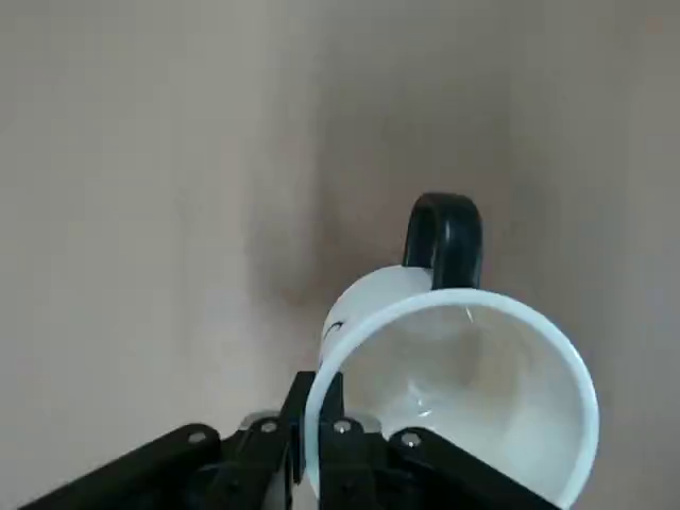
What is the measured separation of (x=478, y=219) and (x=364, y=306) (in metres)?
0.046

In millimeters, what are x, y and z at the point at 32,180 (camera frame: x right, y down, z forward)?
(-172, -45, 227)

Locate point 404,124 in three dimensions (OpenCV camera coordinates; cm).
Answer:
(3.4, -7.4, 22.5)

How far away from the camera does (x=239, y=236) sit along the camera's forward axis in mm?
230

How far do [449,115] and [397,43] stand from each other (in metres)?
0.048

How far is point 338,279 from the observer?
0.232 meters

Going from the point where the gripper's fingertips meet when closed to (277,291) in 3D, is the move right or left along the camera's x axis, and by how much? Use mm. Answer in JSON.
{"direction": "left", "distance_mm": 28}

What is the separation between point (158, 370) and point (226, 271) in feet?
0.233

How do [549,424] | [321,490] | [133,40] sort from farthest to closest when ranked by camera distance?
[133,40], [549,424], [321,490]

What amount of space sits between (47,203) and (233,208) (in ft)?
0.343

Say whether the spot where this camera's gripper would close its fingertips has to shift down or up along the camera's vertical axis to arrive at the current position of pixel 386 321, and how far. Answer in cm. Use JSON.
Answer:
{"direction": "up", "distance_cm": 3.3}

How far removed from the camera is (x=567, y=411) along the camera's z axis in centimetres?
13.4

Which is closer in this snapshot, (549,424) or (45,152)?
(549,424)

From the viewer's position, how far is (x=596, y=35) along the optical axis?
0.724ft

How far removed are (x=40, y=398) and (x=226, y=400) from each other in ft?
0.358

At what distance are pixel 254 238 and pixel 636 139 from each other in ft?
0.718

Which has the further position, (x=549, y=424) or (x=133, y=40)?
(x=133, y=40)

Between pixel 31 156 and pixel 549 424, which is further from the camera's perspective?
pixel 31 156

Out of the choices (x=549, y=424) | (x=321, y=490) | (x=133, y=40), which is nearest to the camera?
(x=321, y=490)

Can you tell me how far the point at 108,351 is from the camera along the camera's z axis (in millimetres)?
236

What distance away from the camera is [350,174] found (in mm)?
227

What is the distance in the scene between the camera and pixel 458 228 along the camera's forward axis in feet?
0.417

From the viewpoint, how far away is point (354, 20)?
220mm

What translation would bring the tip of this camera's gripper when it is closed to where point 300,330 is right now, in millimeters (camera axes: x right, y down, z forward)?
(-15, -11, 79)

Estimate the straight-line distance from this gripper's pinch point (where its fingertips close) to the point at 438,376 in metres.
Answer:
0.061

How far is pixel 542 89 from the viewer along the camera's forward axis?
22.3cm

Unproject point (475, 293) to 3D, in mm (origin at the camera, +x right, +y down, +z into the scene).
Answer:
(39, 10, 119)
